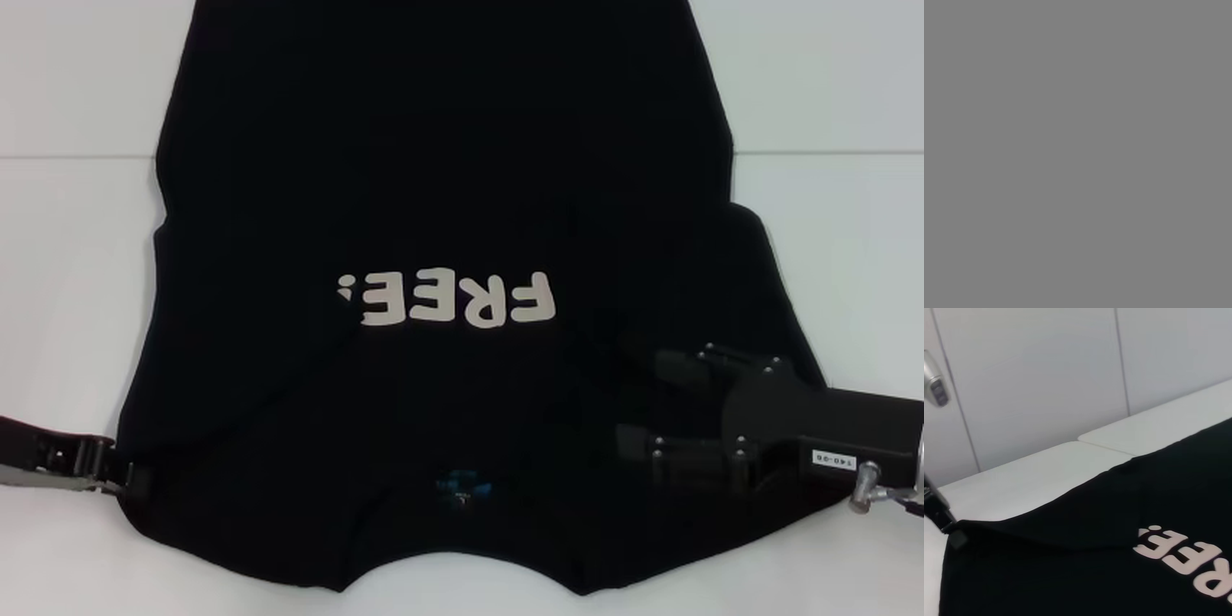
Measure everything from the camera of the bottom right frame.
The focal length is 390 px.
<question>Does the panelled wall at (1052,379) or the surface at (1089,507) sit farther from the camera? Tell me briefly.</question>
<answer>The panelled wall at (1052,379).</answer>
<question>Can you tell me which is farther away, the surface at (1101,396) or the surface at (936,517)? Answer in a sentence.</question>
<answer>The surface at (1101,396) is further away.</answer>
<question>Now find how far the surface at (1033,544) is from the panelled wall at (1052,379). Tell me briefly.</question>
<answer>Somewhere around 49.3 cm.</answer>
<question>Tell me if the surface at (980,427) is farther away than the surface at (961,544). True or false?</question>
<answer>True</answer>
